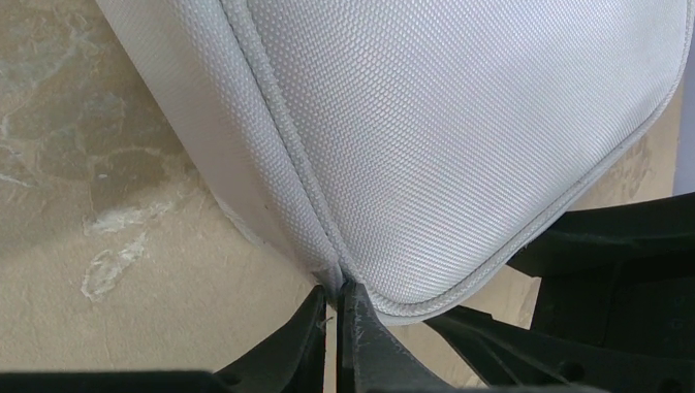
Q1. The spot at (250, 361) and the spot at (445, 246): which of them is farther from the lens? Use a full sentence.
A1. Measured from the camera, the farther of the spot at (250, 361) and the spot at (445, 246) is the spot at (445, 246).

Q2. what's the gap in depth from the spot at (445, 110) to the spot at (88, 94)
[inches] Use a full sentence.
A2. Taking the spot at (445, 110) as the reference, the spot at (88, 94) is farther away by 0.9 inches.

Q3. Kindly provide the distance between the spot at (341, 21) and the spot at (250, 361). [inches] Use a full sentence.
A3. Between the spot at (341, 21) and the spot at (250, 361), the distance is 3.3 inches.

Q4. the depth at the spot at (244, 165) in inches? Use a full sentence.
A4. Judging by eye, the spot at (244, 165) is 4.8 inches from the camera.

